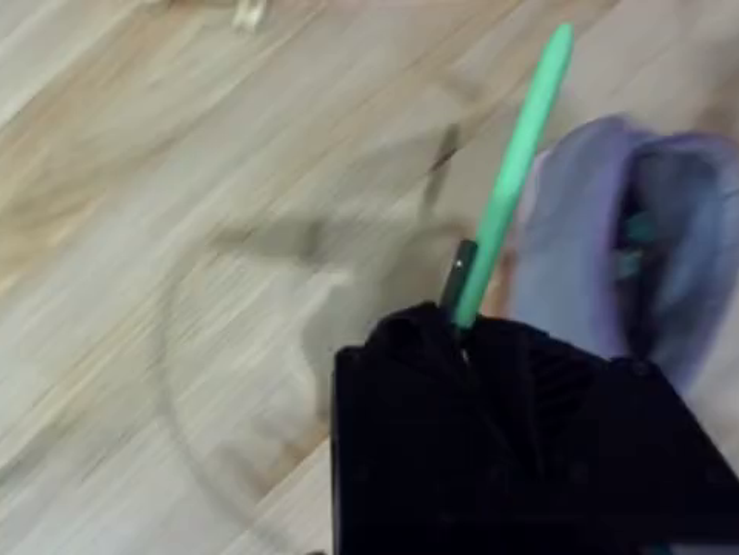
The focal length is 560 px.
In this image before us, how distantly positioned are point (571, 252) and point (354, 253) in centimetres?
13.9

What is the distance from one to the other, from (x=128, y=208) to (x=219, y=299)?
91 mm

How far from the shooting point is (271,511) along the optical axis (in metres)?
0.38

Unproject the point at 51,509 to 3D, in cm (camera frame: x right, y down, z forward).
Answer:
(-22.0, 16.0, 36.9)

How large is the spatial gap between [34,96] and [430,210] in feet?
0.96

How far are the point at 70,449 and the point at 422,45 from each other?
37.5 centimetres

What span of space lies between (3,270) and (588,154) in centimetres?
39.2

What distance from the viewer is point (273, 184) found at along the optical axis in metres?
0.39

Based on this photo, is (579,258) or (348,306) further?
(348,306)

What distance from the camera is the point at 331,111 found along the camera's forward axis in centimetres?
39.6

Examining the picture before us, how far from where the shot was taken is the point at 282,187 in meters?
0.39

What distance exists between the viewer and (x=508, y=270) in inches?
15.82

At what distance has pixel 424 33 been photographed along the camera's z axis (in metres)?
0.40

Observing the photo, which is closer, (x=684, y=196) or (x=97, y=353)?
(x=684, y=196)

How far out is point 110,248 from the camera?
381 millimetres

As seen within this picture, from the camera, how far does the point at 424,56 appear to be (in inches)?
15.84

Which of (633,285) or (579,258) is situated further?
(633,285)

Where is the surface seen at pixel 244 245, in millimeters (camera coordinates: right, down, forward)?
(-88, -22, 388)

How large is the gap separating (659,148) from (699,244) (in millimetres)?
64

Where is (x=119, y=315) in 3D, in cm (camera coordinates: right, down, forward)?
(-17.5, 2.6, 37.9)

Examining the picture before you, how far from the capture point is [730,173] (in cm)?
31.7
